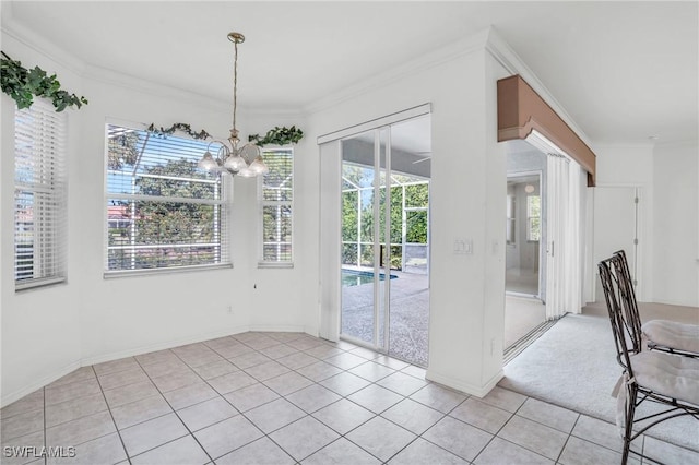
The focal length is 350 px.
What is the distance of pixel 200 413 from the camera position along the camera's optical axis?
7.98 feet

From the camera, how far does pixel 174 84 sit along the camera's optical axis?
3562mm

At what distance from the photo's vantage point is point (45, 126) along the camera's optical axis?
2875mm

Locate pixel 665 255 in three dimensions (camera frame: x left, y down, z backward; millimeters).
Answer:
(-5273, 392, -5805)

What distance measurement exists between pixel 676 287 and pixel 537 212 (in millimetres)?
2391

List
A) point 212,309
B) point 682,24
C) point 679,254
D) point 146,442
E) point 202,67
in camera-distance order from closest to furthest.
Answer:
point 146,442 < point 682,24 < point 202,67 < point 212,309 < point 679,254

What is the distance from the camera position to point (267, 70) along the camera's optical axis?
10.6ft

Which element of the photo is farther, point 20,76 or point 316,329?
point 316,329

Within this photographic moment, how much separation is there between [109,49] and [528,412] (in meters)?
4.28

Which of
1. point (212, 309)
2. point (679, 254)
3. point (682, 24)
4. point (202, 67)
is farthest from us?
point (679, 254)

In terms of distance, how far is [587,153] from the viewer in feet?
17.2

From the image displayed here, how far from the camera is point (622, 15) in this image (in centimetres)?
238

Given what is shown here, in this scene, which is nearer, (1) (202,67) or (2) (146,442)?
(2) (146,442)

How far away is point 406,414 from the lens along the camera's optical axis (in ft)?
7.91

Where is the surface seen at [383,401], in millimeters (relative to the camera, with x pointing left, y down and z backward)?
(-256, 1257, -2594)

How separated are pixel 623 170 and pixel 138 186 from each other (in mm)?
7288

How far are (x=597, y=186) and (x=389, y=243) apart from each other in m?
4.69

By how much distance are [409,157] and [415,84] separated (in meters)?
1.88

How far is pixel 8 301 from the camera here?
8.29 ft

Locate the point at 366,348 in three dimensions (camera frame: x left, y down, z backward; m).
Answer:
(-0.18, 1.23, -3.67)

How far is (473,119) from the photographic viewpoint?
8.78 feet

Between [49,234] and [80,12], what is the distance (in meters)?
1.77

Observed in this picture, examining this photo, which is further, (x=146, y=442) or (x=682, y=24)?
(x=682, y=24)
